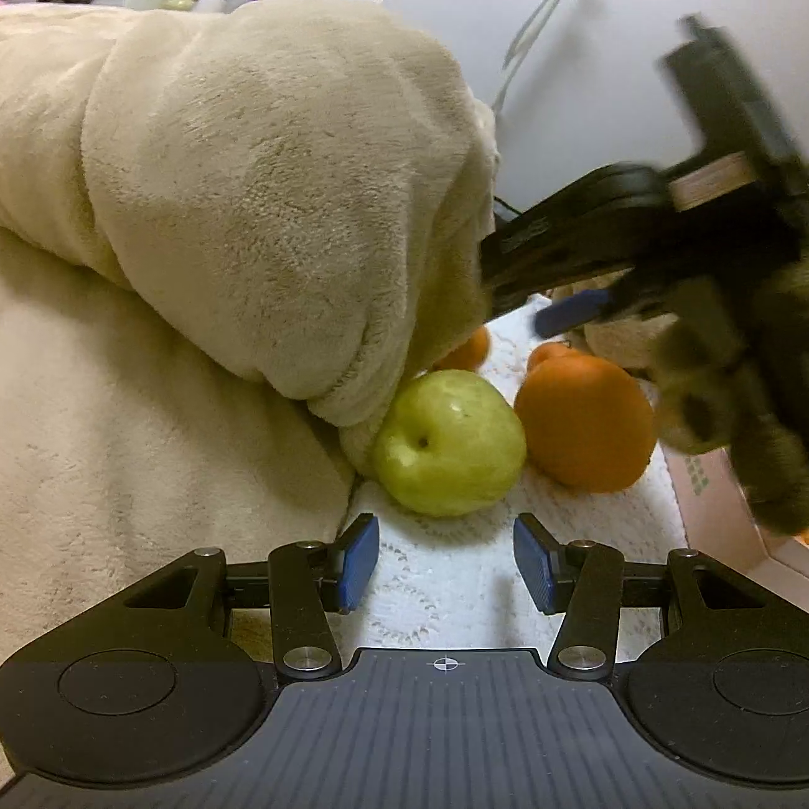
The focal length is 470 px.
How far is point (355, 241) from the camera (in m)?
0.12
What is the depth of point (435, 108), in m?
0.13
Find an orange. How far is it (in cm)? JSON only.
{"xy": [585, 417], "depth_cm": 21.7}
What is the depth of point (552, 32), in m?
1.27
